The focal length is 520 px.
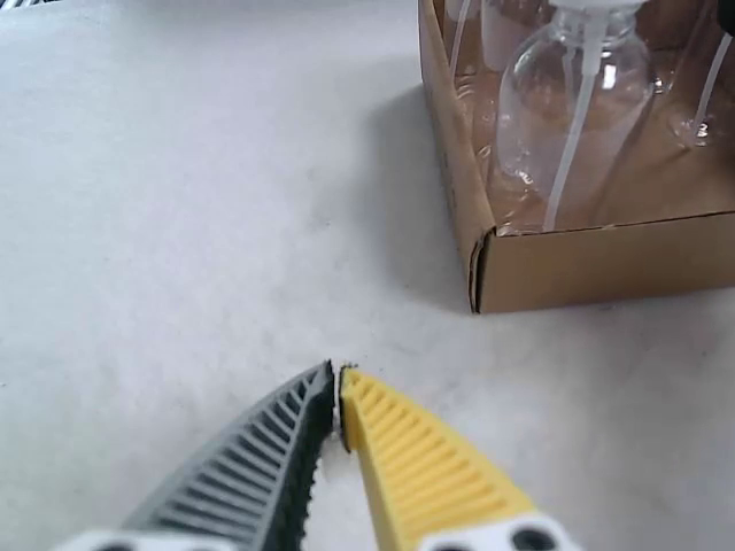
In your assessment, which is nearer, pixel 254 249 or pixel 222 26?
pixel 254 249

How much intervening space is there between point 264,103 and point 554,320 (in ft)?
0.699

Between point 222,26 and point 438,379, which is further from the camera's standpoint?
point 222,26

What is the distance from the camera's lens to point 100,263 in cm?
25.8

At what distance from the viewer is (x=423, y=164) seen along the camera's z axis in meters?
0.267

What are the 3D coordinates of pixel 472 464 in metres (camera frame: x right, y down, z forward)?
(0.019, 0.034, 0.095)

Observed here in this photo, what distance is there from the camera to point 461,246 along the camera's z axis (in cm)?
22.6

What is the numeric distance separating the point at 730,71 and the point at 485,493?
0.287 m

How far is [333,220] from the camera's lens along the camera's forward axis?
0.835ft

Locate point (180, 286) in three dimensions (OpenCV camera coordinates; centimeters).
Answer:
(-8.9, 0.5, 24.4)

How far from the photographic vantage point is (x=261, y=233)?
0.841 ft

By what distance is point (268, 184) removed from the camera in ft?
0.904

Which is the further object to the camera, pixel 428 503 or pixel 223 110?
pixel 223 110

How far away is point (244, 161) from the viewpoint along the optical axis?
0.289 m

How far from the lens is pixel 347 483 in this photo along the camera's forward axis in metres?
0.181

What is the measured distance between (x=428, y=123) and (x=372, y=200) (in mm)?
60

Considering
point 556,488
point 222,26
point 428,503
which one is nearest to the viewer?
point 428,503

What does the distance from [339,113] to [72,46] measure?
0.227 m

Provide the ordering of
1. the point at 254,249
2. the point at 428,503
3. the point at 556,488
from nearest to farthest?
1. the point at 428,503
2. the point at 556,488
3. the point at 254,249

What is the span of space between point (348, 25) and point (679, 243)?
0.258m

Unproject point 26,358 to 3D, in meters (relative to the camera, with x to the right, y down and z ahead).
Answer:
(-0.152, 0.036, 0.231)

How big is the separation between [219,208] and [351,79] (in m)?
0.117

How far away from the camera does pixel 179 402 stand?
0.210 m
